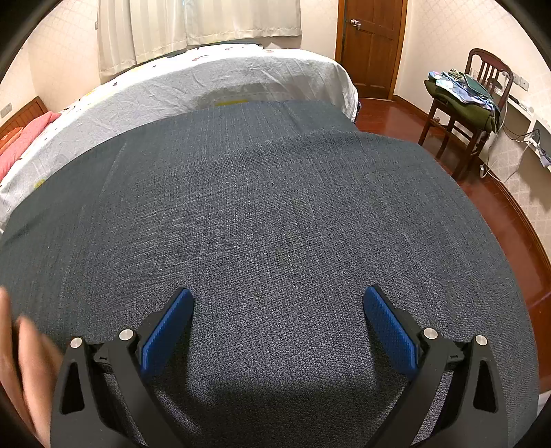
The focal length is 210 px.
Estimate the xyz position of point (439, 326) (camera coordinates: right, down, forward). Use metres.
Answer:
(0.102, 0.061, 0.094)

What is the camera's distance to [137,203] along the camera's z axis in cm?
16.1

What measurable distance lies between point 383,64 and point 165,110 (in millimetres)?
2282

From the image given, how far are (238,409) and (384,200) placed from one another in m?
0.175

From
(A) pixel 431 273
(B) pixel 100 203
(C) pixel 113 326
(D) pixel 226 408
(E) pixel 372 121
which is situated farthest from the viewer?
(E) pixel 372 121

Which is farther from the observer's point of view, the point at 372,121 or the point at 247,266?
the point at 372,121

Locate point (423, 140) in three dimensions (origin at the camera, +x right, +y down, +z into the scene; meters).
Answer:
(1.001, -0.623, 1.109)

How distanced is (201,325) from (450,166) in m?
1.815

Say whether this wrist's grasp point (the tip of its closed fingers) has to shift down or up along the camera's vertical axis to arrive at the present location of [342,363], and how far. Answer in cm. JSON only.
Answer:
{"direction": "down", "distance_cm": 3.2}

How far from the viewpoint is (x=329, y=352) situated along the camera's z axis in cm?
9.4

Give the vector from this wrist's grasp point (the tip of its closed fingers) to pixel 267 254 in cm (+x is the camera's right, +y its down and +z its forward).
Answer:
(-0.8, -2.2, 0.1)

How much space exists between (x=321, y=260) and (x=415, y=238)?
77mm

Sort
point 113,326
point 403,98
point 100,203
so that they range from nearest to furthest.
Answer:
point 113,326, point 100,203, point 403,98

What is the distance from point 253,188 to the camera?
0.541ft

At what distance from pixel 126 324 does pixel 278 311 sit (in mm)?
99

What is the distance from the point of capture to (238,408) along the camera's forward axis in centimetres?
7.6

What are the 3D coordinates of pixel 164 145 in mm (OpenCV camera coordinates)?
(-150, -112, 234)

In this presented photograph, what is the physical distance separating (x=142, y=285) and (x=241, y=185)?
0.108 m

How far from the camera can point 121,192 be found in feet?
0.571

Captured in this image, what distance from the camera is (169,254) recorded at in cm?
13.0

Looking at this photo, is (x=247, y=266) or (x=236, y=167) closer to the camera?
(x=247, y=266)

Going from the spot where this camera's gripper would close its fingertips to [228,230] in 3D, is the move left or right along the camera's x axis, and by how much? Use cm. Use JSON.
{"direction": "left", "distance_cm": 3.5}

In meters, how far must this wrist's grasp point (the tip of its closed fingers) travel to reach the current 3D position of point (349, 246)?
0.052

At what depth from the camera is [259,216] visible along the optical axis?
14.8 centimetres

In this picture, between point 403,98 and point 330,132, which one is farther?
point 403,98

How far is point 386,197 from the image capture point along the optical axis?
0.519 feet

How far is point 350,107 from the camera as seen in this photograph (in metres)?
0.393
